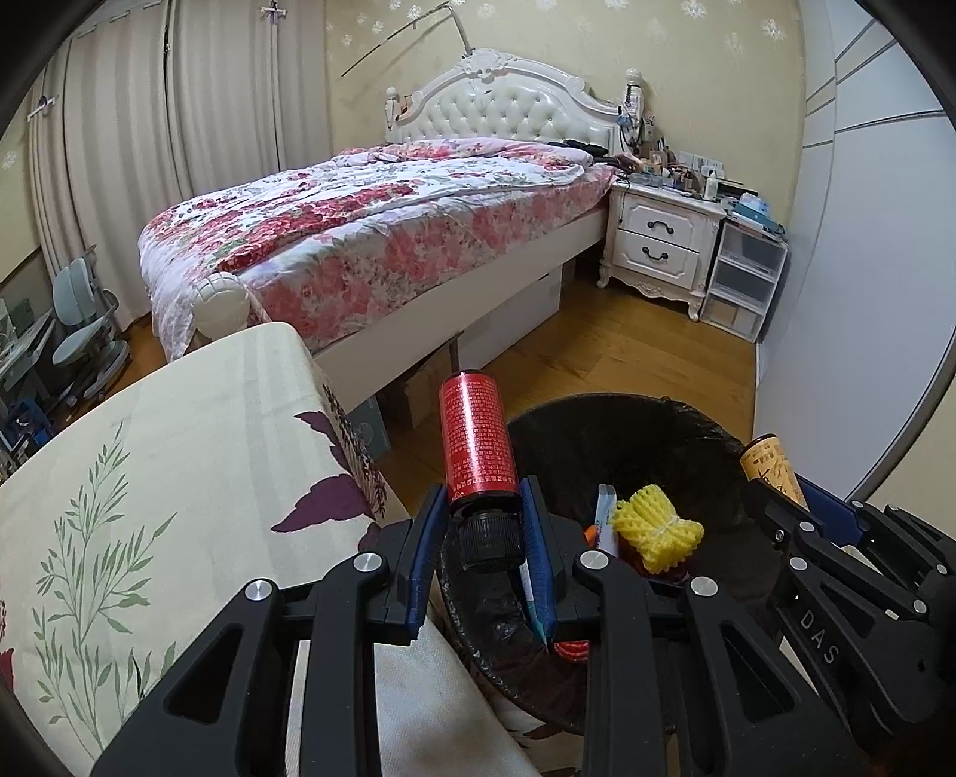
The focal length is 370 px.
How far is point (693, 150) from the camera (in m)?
1.342
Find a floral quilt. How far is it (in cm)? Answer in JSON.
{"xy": [340, 241], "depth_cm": 57.5}
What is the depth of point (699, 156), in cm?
134.1
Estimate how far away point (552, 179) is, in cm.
108.3
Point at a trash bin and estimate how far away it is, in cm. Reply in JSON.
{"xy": [625, 441], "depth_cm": 32.7}
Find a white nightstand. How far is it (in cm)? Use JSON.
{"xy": [662, 235], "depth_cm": 138.6}
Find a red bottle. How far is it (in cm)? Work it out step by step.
Location: (479, 462)
Edges: (446, 475), (514, 467)
Size in the image = sqrt((514 - 446)**2 + (475 - 467)**2) = 68 px
Real size ~ 2.2 cm
Depth = focal length * real size / size in the image = 370 * 2.2 / 68 = 12.0 cm
